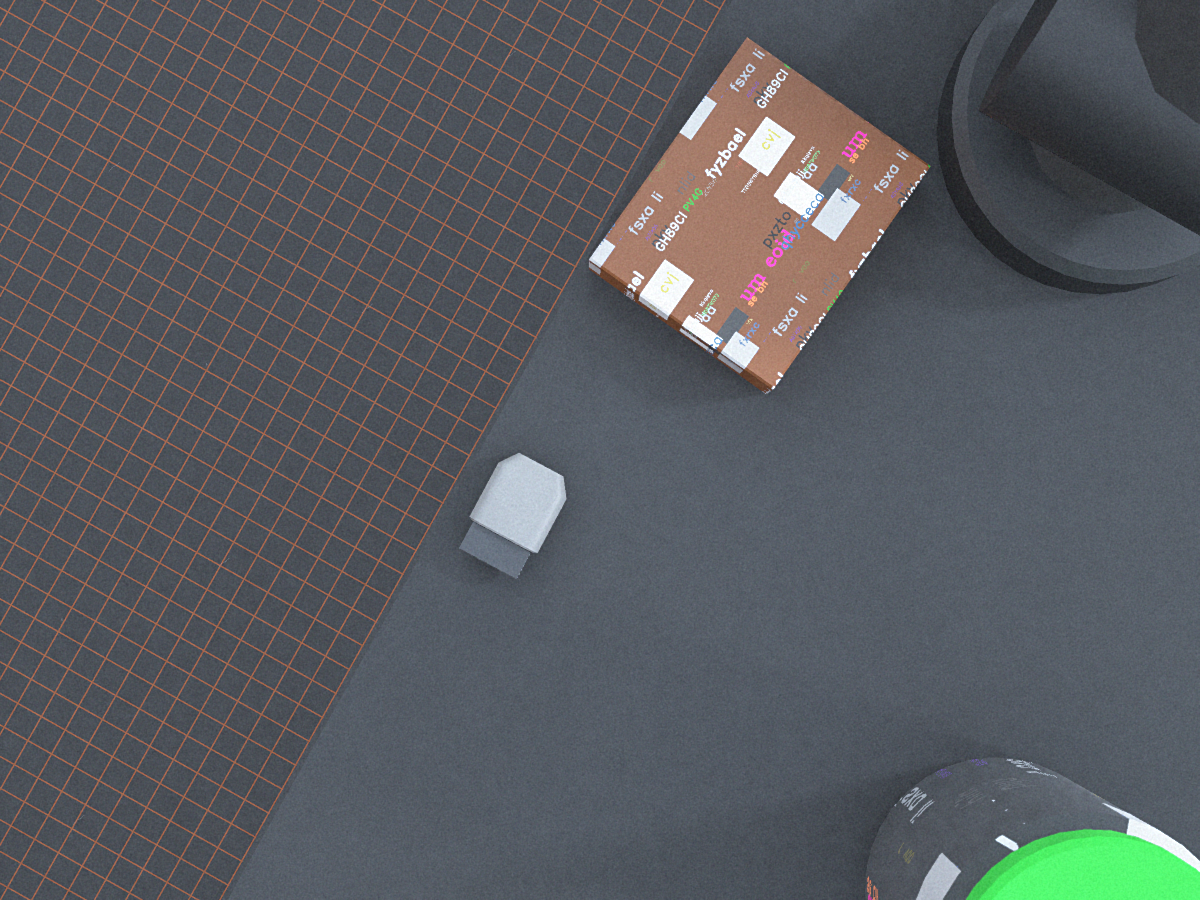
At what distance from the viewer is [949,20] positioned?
2.098 ft

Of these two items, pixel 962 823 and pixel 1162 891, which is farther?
pixel 962 823

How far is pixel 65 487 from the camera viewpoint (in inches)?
55.26

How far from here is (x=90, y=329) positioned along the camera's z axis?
140.8cm

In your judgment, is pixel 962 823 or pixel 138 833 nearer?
pixel 962 823

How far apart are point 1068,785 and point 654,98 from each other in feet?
3.02

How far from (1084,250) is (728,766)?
0.20 meters

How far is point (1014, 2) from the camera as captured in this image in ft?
1.98

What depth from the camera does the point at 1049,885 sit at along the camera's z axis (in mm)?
490

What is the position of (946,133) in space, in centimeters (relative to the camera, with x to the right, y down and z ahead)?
(11.2, -10.2, 61.8)

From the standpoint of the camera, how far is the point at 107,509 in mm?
1403

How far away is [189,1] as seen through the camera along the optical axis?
1.42 metres

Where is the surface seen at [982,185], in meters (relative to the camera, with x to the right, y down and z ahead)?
(0.120, -0.083, 0.603)

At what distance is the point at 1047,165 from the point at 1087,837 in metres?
0.21

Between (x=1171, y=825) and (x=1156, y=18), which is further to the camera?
(x=1171, y=825)

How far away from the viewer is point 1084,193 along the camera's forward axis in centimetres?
59.0

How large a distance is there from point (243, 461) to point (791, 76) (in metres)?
0.86
